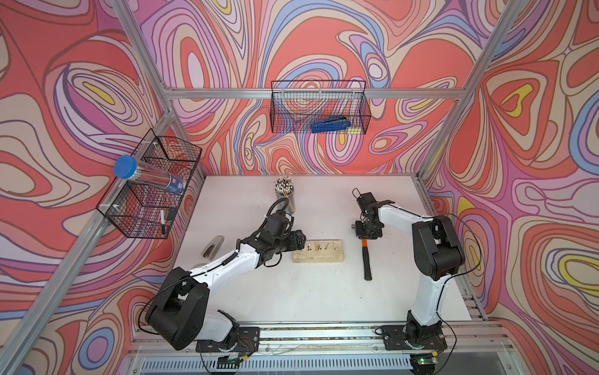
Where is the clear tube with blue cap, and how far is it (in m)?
(128, 166), 0.626 m
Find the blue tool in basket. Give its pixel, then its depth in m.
(341, 123), 0.879 m
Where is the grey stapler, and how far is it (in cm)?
(211, 249), 92.6 cm
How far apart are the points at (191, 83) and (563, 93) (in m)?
1.159
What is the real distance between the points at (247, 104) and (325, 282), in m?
0.794
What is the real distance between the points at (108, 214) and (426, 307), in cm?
88.7
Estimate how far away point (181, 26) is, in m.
0.752
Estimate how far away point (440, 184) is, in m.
1.105
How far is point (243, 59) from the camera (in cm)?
84.0
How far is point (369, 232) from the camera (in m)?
0.868
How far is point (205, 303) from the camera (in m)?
0.438
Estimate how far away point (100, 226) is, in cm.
60.2
